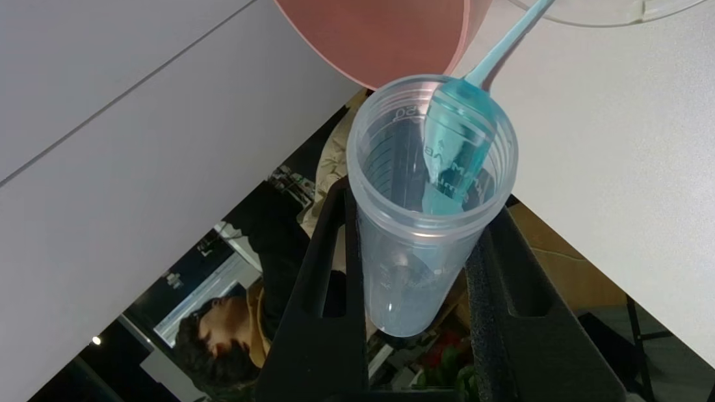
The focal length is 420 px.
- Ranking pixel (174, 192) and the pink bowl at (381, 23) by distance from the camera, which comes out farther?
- That's pixel (174, 192).
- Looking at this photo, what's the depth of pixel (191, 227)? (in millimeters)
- Estimated at 638mm.
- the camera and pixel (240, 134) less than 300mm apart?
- no
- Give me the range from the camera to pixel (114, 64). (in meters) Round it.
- Estimated at 0.32m.
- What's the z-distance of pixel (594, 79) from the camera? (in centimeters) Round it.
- I'd estimate 23cm.
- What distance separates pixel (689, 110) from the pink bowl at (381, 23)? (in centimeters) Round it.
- They're about 18cm apart.
